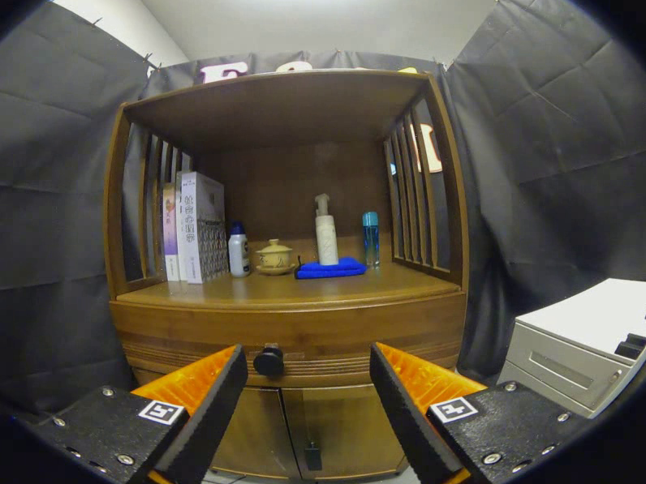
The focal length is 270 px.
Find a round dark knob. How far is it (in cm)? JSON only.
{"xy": [268, 361], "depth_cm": 29.8}
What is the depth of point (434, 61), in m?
1.254
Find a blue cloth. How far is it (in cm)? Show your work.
Pixel: (347, 268)
Opposite edges: (297, 271), (364, 265)
Size in the image = √((364 - 297)² + (271 - 265)²) = 67 px
Real size ≈ 13.1 cm
Depth = focal length × real size / size in the image = 270 × 13.1 / 67 = 52.8 cm
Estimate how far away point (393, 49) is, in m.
1.402
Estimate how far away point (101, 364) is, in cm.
65.9
